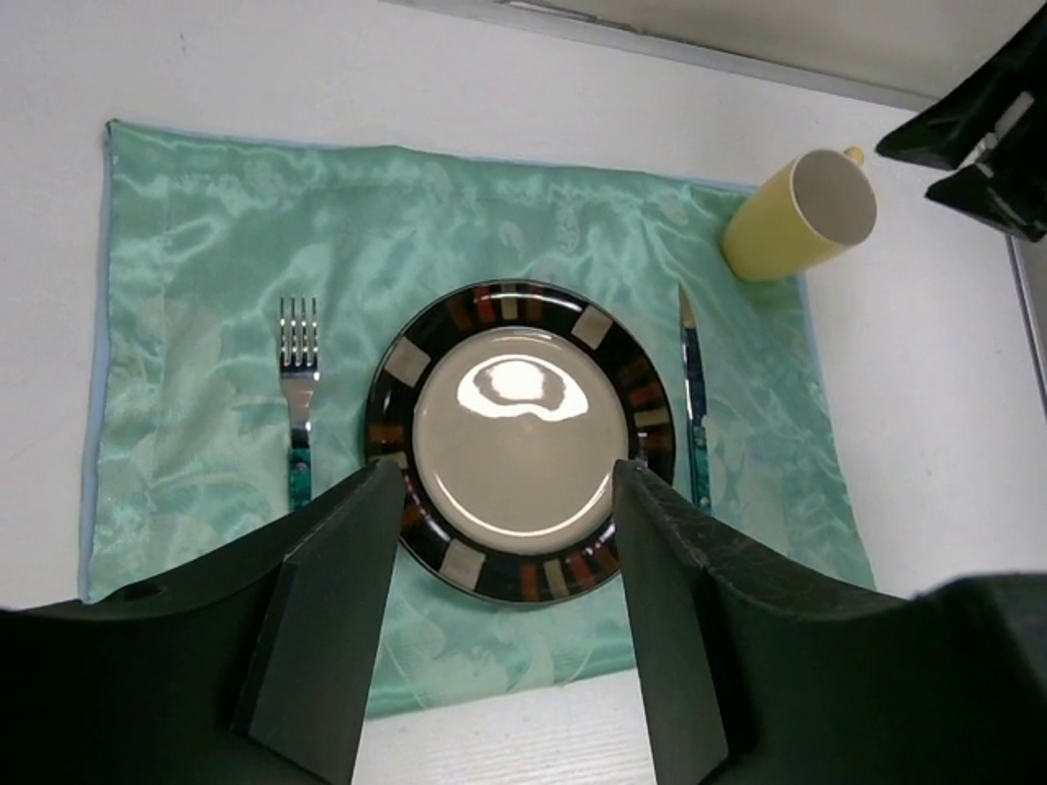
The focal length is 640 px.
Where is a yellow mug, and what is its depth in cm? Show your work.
Position in the image: (812, 211)
Edge pixels: (777, 173), (821, 260)
Size in the image = √((821 - 777)² + (260 - 173)²) = 97 px
Physical size ≈ 7.4 cm
Depth = focal length · physical size / size in the image = 640 · 7.4 / 97 = 48.8 cm
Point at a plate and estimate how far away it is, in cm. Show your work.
Position in the image: (511, 396)
Edge pixels: (436, 573), (595, 304)
Size in the image = √((595 - 436)² + (573 - 304)²) = 312 px
Physical size ≈ 22.2 cm
Depth = focal length · physical size / size in the image = 640 · 22.2 / 312 = 45.5 cm
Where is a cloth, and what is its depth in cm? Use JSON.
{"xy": [223, 228], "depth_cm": 41.7}
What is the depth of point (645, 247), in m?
0.520
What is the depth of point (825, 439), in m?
0.546
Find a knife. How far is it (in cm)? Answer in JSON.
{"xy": [689, 327], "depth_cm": 51.9}
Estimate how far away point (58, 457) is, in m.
0.363
